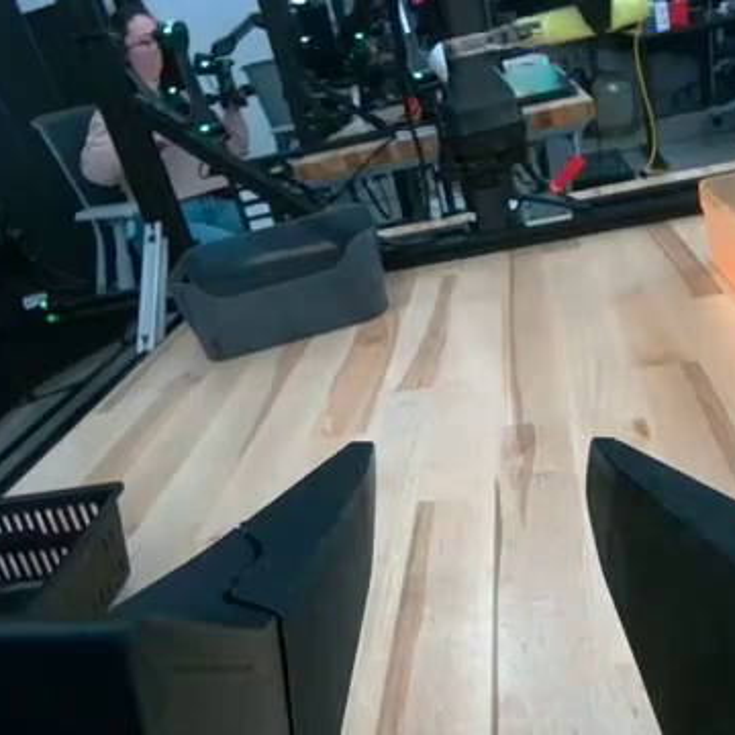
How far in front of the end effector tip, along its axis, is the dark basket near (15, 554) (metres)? 0.212 m.
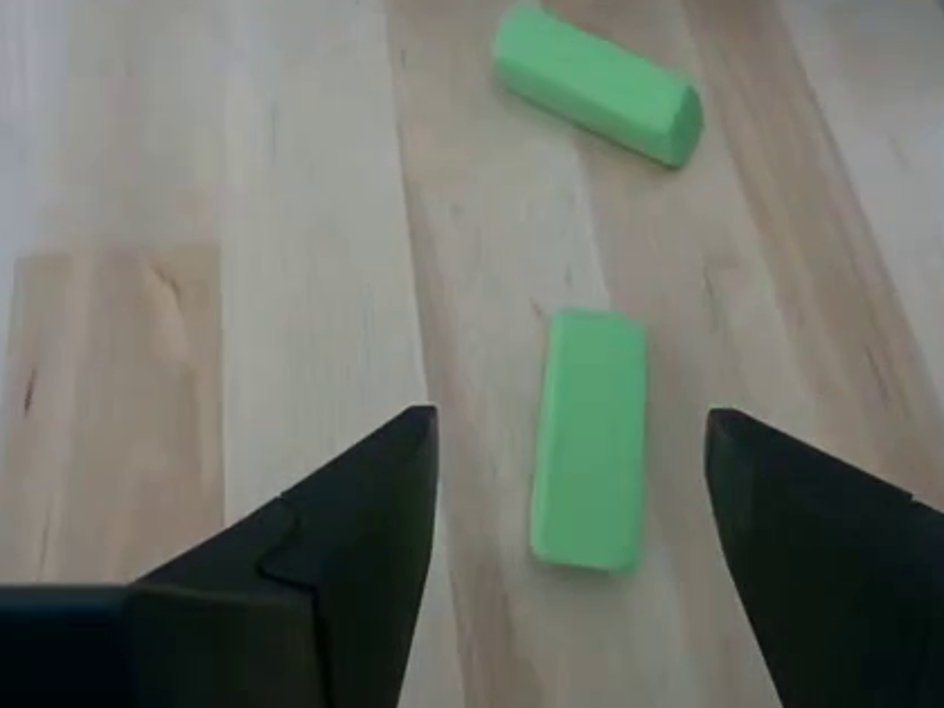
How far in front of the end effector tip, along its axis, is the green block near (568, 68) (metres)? 0.106 m.
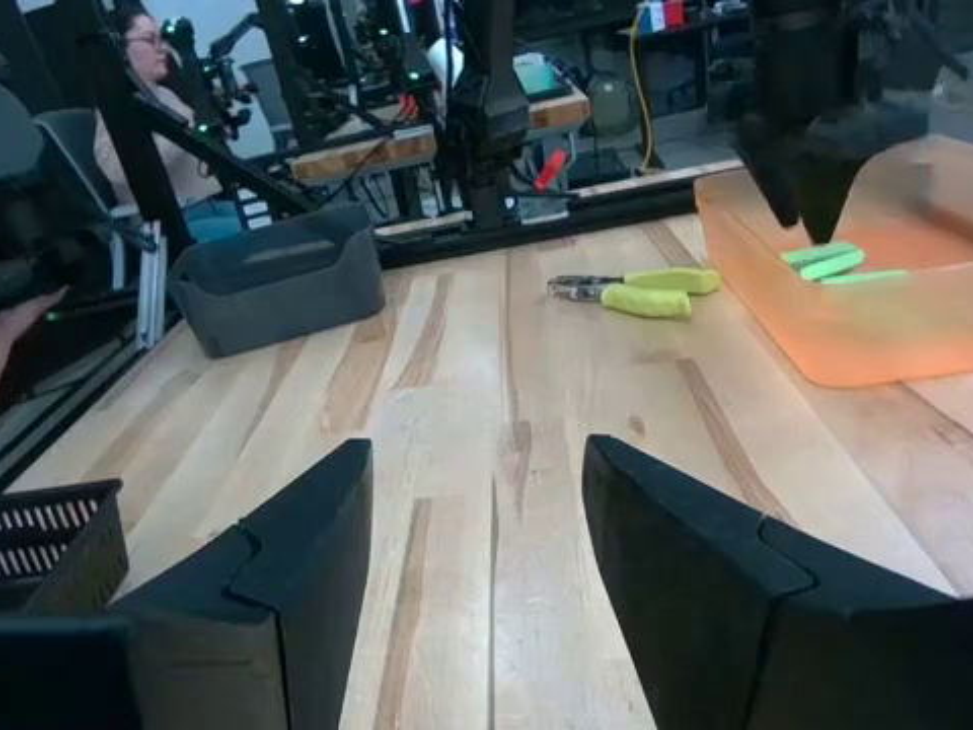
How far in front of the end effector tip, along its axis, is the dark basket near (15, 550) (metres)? 0.212 m.
